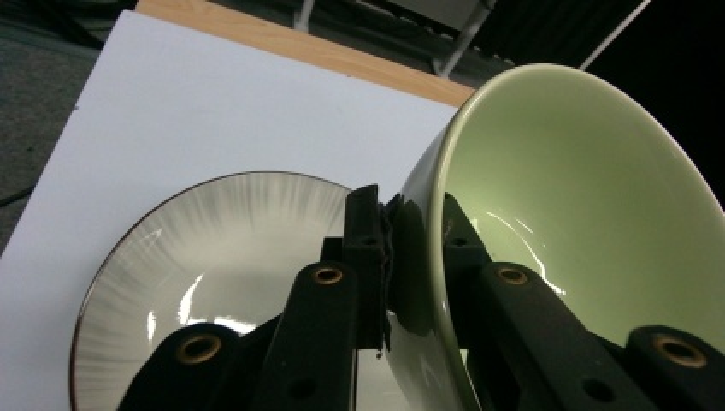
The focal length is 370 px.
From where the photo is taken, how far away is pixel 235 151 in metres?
0.259

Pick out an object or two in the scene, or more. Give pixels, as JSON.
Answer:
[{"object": "pale green bowl", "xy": [565, 197]}]

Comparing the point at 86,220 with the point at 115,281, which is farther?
the point at 86,220

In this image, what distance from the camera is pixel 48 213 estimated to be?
18.6cm

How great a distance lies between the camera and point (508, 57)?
91.46 inches

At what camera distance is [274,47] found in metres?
0.387

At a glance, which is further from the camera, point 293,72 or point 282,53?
point 282,53

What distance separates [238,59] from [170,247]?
8.06 inches

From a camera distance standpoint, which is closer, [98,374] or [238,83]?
[98,374]

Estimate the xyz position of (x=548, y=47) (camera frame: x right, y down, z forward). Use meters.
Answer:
(1.130, -0.968, 2.248)

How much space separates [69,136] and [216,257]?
0.382 feet

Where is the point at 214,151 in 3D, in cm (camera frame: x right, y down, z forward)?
(-10.0, -3.7, 25.1)

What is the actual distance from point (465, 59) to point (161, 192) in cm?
231.4

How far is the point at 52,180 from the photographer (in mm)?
196

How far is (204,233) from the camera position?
0.649 ft

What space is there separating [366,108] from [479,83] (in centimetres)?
195.2

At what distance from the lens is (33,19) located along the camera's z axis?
1.060 metres

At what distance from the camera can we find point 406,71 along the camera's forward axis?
0.480m
